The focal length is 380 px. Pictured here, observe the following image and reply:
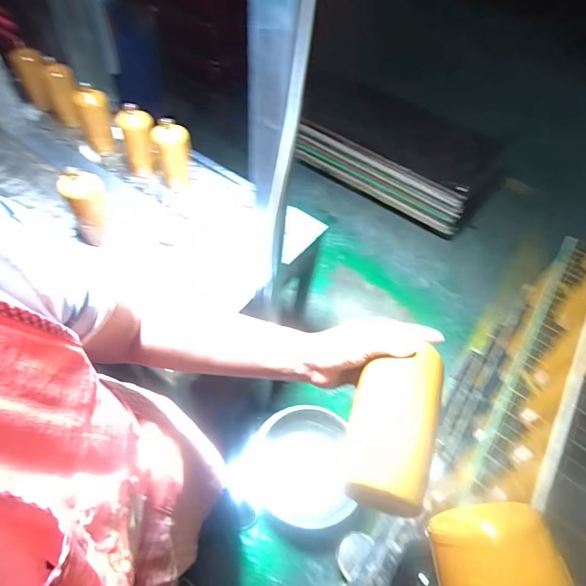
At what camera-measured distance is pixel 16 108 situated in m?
1.164

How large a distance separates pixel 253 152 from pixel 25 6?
3.486 ft

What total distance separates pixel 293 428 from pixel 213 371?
994 mm

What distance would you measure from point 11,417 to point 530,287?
4.480 ft

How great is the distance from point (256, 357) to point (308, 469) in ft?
3.365

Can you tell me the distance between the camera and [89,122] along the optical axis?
3.496 ft

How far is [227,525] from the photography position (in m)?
1.168

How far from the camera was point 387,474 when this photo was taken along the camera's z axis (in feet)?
3.935

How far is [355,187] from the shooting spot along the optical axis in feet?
6.921

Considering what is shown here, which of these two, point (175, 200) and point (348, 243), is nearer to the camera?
point (175, 200)

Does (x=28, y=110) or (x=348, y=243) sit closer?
(x=28, y=110)

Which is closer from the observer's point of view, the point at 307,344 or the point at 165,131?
the point at 307,344

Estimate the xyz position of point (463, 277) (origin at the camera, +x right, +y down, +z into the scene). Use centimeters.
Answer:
(84.7, -7.5, 190.6)

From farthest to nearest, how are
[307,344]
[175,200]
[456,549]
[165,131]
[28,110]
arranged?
[28,110] → [175,200] → [165,131] → [307,344] → [456,549]

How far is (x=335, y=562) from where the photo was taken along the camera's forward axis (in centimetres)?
116.7

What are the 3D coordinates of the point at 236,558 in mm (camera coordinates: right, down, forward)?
(-175, 819, 1185)

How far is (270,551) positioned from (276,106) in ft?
4.108

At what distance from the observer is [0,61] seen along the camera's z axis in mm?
1161

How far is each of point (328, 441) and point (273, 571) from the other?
1.343 ft

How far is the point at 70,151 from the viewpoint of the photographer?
1.113 m

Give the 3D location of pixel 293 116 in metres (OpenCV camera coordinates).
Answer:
(0.001, -0.225, 0.492)

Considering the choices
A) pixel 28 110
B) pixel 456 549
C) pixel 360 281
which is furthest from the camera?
pixel 360 281

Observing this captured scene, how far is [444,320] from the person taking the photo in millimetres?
1801
